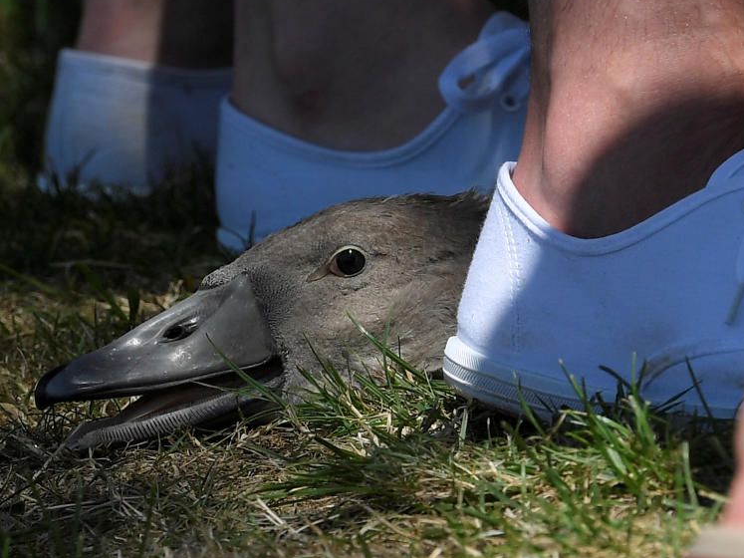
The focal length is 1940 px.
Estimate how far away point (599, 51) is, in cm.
66.6
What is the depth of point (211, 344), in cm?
72.7
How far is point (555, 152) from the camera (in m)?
0.67
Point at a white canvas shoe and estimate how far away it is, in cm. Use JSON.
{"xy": [415, 165], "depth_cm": 88.1}
